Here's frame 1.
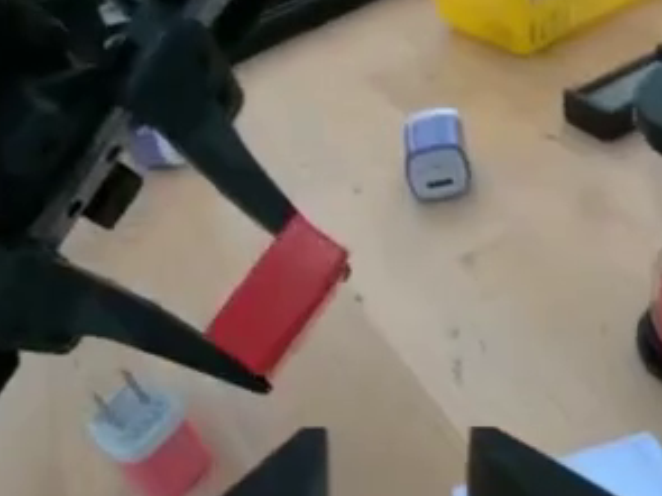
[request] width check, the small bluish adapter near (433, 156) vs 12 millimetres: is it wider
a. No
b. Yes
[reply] b
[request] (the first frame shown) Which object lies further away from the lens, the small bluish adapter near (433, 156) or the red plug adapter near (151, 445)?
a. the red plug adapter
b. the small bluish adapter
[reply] b
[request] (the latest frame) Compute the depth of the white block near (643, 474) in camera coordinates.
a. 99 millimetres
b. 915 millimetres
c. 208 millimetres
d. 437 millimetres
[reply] c
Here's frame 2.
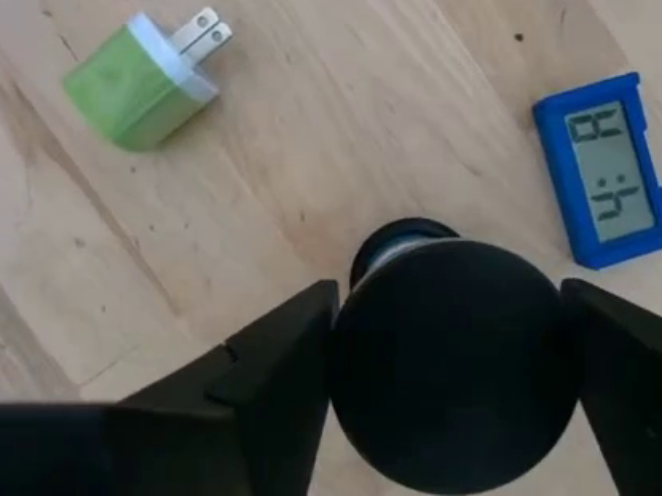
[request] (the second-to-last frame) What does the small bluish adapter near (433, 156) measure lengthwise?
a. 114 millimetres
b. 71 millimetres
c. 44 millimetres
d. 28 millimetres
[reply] c
